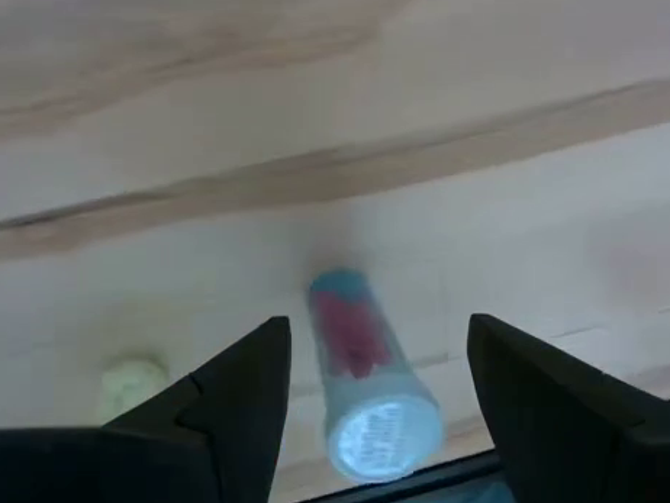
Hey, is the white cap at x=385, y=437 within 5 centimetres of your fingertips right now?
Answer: yes
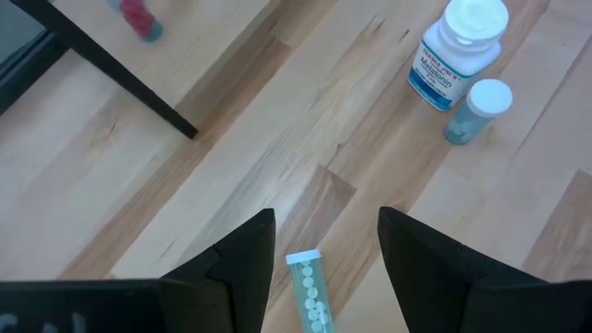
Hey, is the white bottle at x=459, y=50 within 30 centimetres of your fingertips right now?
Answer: yes
